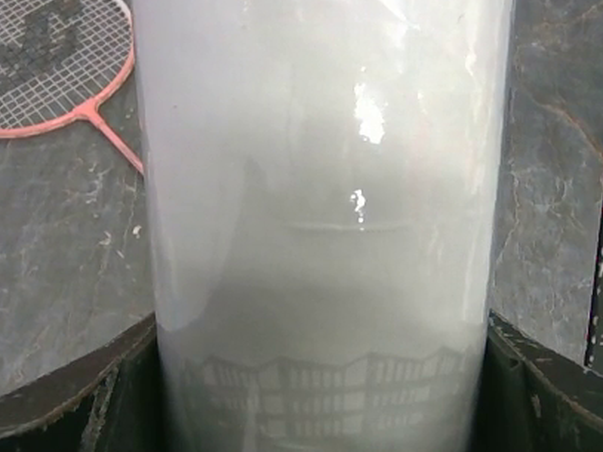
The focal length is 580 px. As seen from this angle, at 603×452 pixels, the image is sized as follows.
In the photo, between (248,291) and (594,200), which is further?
(594,200)

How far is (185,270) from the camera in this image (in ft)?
0.299

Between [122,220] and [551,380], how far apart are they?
0.429m

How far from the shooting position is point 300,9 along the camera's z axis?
0.250ft

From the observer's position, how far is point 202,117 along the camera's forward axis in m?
0.083

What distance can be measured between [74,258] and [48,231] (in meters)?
0.035

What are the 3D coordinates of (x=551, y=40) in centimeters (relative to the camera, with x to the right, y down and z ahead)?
(23.9, -17.7, 54.2)

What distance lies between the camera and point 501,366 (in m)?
0.100

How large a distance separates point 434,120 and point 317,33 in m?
0.021

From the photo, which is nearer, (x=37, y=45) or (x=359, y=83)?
(x=359, y=83)

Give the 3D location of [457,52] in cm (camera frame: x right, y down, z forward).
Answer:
(2.3, -2.5, 8.4)

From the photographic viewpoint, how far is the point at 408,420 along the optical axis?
93mm

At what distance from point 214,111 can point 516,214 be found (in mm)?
417

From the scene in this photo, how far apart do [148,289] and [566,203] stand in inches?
13.22

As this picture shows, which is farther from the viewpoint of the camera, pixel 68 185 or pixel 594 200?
pixel 68 185

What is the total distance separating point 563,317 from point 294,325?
1.256ft

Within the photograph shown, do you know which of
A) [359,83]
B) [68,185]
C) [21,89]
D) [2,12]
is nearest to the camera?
[359,83]

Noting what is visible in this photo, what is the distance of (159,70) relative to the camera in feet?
0.282

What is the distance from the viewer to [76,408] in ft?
0.256

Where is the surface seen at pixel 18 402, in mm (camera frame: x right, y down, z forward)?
(-39, 24, 81)

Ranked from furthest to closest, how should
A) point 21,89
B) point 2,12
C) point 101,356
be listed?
point 2,12
point 21,89
point 101,356

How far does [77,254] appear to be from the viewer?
46.0cm

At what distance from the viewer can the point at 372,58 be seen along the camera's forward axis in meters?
0.079
